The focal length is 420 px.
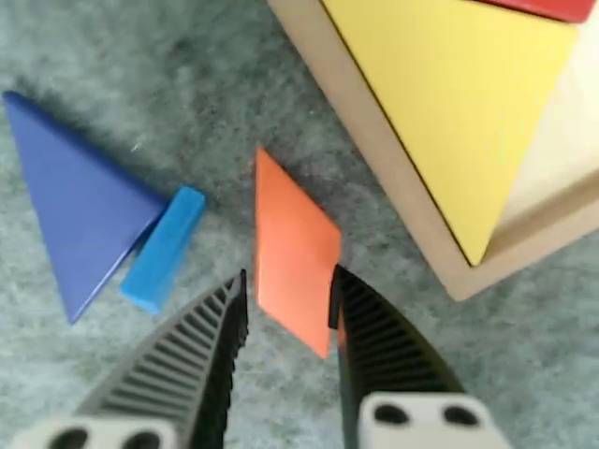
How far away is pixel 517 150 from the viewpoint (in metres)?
0.12

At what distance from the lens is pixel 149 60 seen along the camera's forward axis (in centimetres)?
11.2

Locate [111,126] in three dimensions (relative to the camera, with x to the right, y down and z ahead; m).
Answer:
(-0.052, -0.027, 0.119)

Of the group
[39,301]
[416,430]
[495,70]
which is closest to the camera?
[416,430]

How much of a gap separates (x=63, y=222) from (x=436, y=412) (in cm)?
10.5

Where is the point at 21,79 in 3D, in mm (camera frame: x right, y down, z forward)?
(-73, -38, 112)

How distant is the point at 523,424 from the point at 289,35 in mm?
181

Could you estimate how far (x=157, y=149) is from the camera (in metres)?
0.12

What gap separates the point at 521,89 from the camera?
0.11m

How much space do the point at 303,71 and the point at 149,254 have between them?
0.07 meters

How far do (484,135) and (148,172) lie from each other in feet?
0.31

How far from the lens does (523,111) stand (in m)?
0.11

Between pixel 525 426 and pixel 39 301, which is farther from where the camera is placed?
pixel 525 426

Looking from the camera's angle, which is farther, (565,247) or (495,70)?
(565,247)

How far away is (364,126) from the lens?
115 millimetres

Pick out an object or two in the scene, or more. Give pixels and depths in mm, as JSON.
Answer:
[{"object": "blue triangle", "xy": [75, 201], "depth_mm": 117}, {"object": "light-blue block", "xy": [163, 247], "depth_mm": 119}]

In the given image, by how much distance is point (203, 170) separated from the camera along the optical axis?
125 millimetres

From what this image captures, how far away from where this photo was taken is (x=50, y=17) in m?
0.11
